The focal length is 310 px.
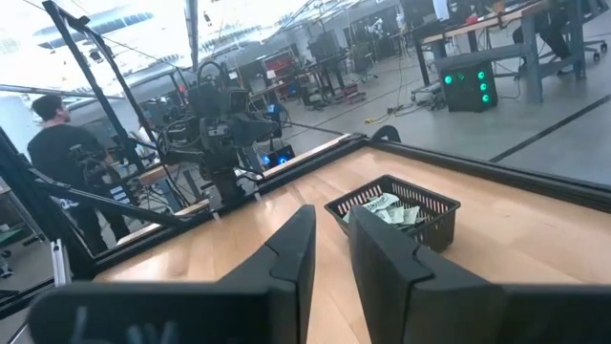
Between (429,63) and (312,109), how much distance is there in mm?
1609

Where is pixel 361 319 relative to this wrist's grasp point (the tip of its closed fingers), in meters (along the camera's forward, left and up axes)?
(0.203, -0.047, -0.130)

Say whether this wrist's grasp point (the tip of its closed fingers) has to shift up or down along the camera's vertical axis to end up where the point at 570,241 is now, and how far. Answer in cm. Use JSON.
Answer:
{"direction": "down", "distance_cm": 5.0}

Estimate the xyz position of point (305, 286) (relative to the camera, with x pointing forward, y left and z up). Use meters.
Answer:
(0.073, 0.000, -0.027)

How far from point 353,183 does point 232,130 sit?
0.258 meters

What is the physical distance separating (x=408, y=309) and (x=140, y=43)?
441.5 cm

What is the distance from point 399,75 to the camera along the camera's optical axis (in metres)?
4.377

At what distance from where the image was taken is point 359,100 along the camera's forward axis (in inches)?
170.04

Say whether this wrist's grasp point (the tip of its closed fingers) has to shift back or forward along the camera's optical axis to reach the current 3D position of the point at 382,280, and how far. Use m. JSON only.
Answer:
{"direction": "back", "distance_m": 0.029}

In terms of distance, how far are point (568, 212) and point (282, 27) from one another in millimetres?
4361

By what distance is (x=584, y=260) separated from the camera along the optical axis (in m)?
0.281

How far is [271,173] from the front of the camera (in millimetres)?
822

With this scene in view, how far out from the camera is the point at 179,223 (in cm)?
73.7

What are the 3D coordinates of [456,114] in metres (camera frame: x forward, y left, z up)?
(3.202, -1.577, 0.598)

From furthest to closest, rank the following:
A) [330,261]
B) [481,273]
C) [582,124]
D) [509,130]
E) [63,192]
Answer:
[509,130] > [582,124] > [63,192] > [330,261] > [481,273]

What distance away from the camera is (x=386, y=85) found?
436.1 cm

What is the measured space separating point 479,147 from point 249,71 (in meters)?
3.053

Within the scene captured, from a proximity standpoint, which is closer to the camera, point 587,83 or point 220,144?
point 220,144

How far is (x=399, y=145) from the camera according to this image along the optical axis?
686 millimetres

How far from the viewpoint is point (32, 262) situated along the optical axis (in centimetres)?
309.0

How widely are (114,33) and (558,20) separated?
15.210ft

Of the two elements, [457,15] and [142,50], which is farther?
[142,50]

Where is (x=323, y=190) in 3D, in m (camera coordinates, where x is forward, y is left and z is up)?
(0.652, -0.040, -0.039)

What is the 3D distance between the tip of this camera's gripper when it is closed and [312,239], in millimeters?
28

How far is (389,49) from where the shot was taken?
436.2 centimetres

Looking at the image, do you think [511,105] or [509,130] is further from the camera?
[511,105]

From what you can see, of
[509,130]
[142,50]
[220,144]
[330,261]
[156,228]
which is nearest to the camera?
[330,261]
